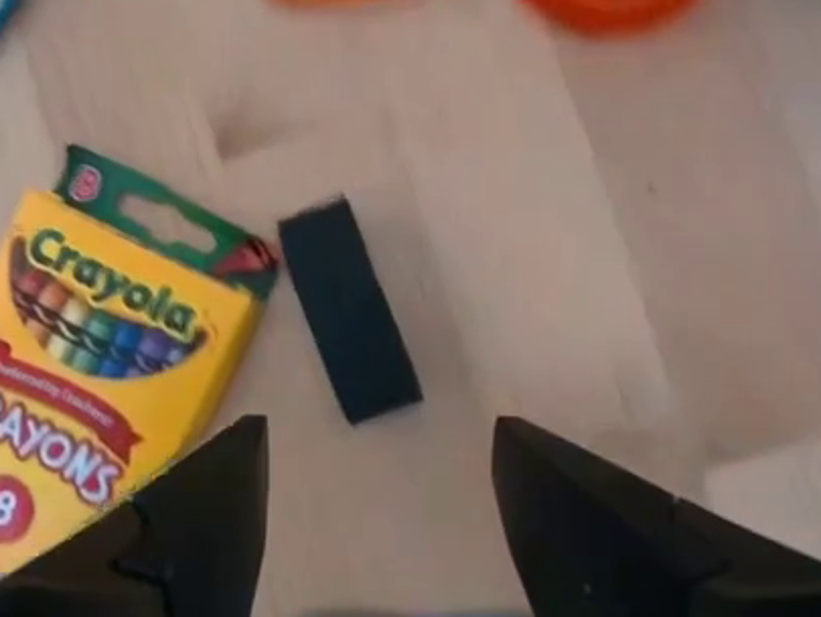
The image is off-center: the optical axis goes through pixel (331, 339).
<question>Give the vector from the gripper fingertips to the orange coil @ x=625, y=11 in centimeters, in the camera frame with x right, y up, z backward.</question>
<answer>6.5, 10.0, -5.7</answer>
